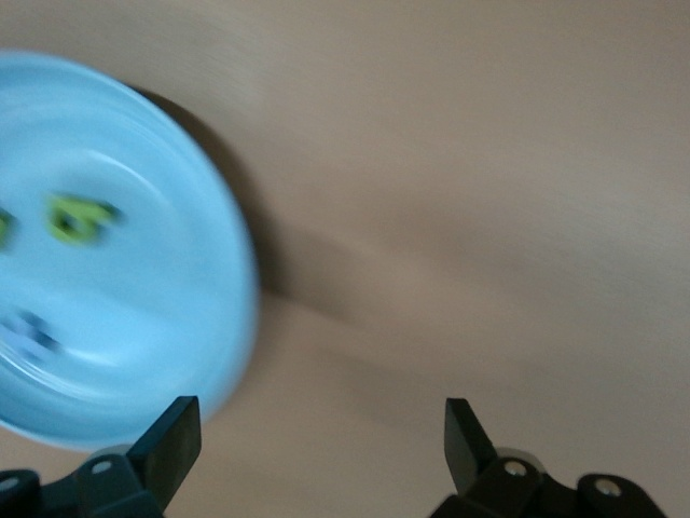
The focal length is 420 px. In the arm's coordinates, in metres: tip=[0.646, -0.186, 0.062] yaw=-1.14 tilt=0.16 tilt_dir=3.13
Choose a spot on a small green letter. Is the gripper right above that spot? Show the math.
Small green letter: at (76, 218)
Where the gripper would land: (338, 348)
Error right in the picture ≈ -0.135 m
Error up in the picture ≈ 0.074 m
Picture right, in the arm's axes = (cos(yaw), sin(yaw)) = (cos(-1.14), sin(-1.14)) = (0.418, -0.909)
Picture up, in the arm's axes = (-sin(yaw), cos(yaw)) = (0.909, 0.418)
Move = error right * picture right + error up * picture up = -0.135 * (0.418, -0.909) + 0.074 * (0.909, 0.418) = (0.011, 0.154) m
New position = tip + move = (0.646, -0.186) + (0.011, 0.154) = (0.657, -0.032) m
Distance to move = sqrt(0.011^2 + 0.154^2) = 0.154 m
Lined up (within 0.02 m)? 0.154 >= 0.02, so no
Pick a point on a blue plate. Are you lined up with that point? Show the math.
Blue plate: at (130, 286)
Where the gripper would land: (338, 348)
Error right in the picture ≈ -0.112 m
Error up in the picture ≈ 0.036 m
Picture right, in the arm's axes = (cos(yaw), sin(yaw)) = (cos(-1.14), sin(-1.14)) = (0.418, -0.909)
Picture up, in the arm's axes = (-sin(yaw), cos(yaw)) = (0.909, 0.418)
Move = error right * picture right + error up * picture up = -0.112 * (0.418, -0.909) + 0.036 * (0.909, 0.418) = (-0.014, 0.117) m
New position = tip + move = (0.646, -0.186) + (-0.014, 0.117) = (0.632, -0.069) m
Distance to move = sqrt((-0.014)^2 + 0.117^2) = 0.118 m
Lined up (within 0.02 m)? 0.118 >= 0.02, so no
